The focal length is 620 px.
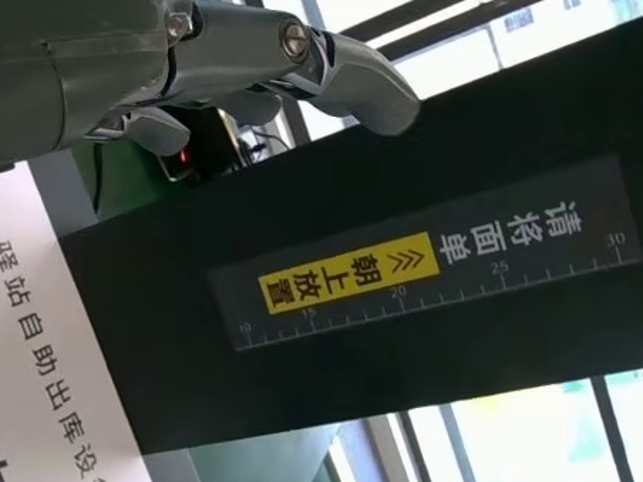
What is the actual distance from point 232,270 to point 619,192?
7.60 inches

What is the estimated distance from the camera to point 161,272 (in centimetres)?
35.6

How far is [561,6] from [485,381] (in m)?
3.31

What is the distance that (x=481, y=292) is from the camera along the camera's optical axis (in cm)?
30.6

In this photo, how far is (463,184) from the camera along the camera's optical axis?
0.30m

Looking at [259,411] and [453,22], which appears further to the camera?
[453,22]

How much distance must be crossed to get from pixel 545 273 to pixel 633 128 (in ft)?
0.24

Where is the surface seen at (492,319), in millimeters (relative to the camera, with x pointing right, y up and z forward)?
(82, -38, 307)

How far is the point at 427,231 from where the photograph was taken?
1.009 feet

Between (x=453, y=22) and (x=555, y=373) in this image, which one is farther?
(x=453, y=22)

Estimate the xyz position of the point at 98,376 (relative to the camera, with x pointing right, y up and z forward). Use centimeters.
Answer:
(-14.0, -8.5, 37.0)

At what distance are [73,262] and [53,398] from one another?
8.7 cm

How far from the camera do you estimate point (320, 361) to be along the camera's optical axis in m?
0.34

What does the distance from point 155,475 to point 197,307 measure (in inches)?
5.10

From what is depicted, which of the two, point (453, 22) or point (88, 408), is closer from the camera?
point (88, 408)

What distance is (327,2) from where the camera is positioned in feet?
11.58

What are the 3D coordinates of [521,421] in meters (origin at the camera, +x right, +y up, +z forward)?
(1.107, -1.014, 3.511)

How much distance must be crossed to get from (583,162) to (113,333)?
27.7 centimetres

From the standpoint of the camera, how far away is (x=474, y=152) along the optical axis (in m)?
0.29

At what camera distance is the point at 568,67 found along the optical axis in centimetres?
28.0

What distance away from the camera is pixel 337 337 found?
0.33 m
